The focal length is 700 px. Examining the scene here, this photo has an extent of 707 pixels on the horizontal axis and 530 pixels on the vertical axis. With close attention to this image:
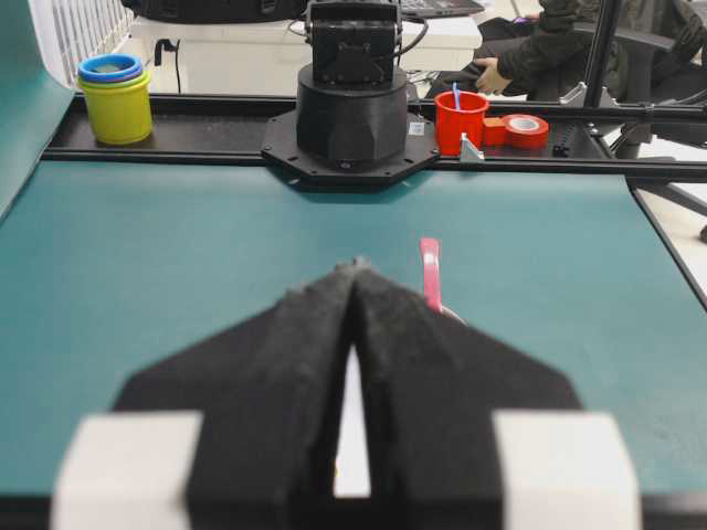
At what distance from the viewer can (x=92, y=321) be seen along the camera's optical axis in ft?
1.91

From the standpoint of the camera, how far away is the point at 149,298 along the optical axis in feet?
2.00

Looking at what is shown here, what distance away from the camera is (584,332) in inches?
22.99

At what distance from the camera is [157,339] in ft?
1.85

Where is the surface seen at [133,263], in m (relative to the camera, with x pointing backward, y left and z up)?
(-0.655, 0.194, -0.003)

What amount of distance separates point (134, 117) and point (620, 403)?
62.7 centimetres

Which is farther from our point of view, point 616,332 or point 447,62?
point 447,62

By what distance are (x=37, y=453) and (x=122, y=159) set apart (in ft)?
1.44

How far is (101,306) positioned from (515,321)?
352 mm

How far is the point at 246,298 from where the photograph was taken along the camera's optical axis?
61.3 centimetres

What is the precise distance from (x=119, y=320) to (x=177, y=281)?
0.228 feet

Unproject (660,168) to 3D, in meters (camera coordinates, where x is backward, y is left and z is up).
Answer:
(-0.831, -0.379, 0.109)

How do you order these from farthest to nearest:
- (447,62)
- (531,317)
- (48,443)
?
(447,62), (531,317), (48,443)

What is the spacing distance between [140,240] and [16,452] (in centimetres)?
26.8

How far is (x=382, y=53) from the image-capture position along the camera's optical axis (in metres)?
0.72

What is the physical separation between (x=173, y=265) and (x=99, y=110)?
0.28 metres

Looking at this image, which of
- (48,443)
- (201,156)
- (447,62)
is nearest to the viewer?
(48,443)

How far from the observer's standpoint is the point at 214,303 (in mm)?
607

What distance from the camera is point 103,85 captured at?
80.8cm

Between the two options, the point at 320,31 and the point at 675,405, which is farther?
the point at 320,31

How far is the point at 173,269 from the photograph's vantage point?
0.65m

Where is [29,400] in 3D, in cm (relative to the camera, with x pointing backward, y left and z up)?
(-50.6, 22.5, -10.1)

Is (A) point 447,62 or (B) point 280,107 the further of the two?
(A) point 447,62
